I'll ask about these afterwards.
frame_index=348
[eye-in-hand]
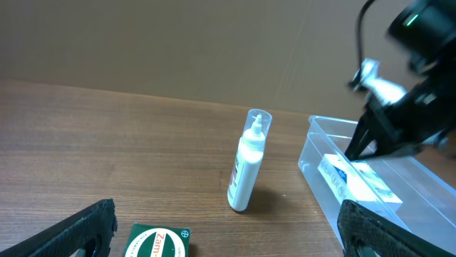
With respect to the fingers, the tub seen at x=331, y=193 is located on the right.
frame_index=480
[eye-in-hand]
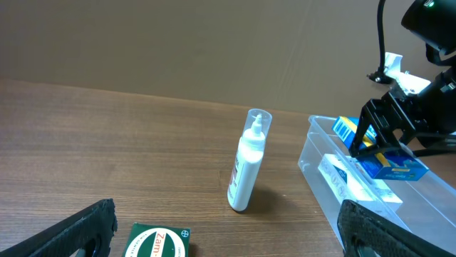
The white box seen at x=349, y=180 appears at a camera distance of 297 mm.
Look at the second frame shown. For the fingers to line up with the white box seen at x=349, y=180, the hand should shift 157 mm right.
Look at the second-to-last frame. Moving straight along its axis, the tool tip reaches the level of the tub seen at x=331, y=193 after 179 mm.
